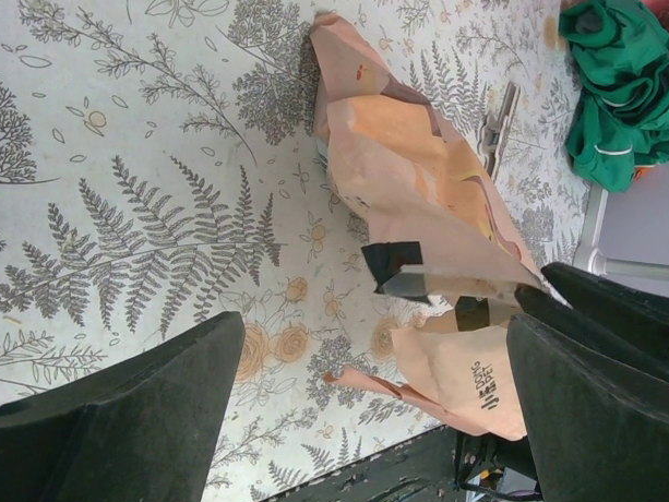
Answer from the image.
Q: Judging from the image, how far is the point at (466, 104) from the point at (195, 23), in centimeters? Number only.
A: 27.8
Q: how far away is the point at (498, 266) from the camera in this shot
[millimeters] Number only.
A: 188
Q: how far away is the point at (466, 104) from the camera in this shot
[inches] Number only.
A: 17.8
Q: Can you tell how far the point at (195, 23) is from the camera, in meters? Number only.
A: 0.265
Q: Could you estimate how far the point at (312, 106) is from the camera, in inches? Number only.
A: 12.8
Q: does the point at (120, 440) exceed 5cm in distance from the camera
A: Yes
